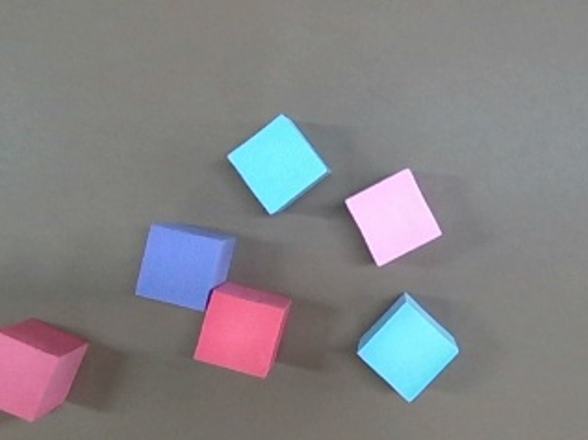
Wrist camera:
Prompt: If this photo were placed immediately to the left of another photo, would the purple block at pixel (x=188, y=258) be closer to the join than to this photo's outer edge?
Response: no

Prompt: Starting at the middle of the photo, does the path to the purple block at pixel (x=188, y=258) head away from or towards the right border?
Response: away from

